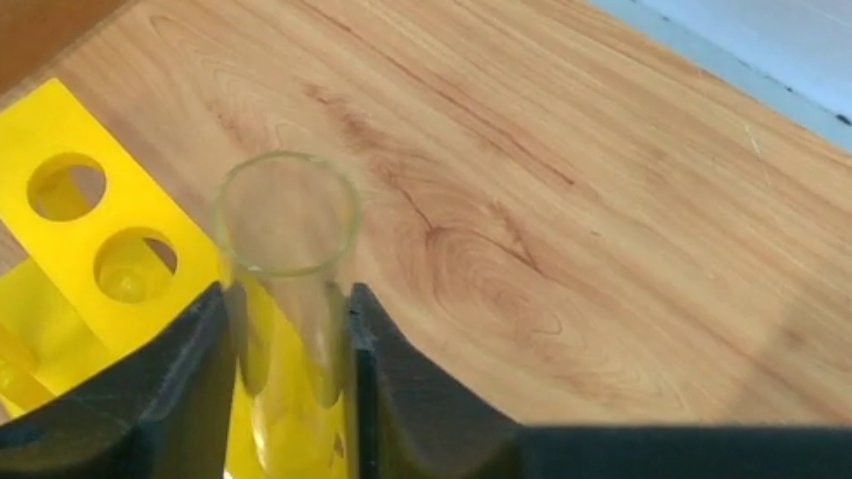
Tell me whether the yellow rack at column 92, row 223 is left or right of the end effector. Left
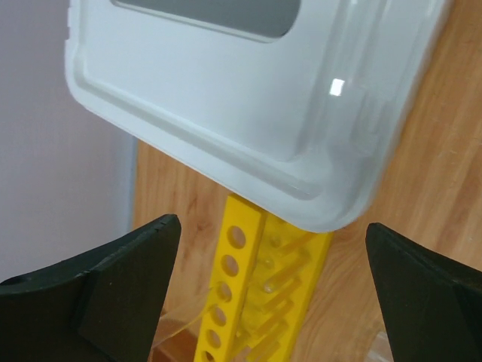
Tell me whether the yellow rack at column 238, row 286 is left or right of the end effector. Left
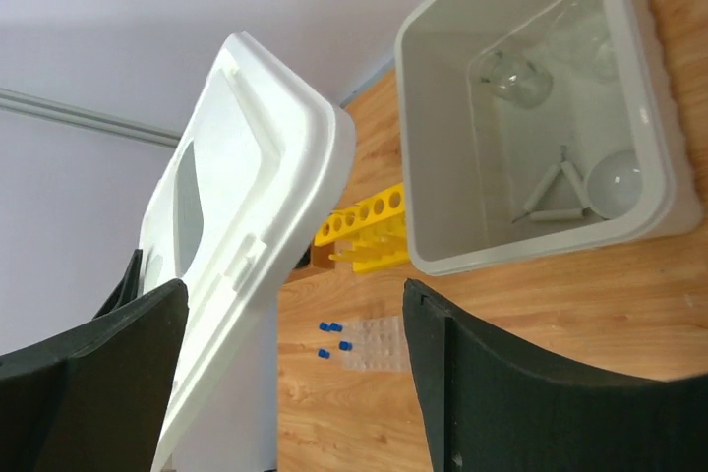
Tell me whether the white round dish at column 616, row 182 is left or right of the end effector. Right
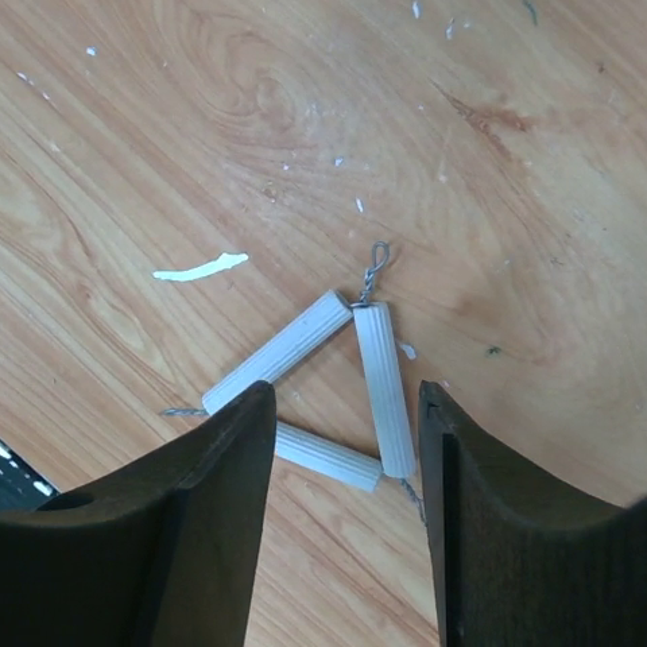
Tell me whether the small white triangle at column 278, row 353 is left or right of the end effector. Left
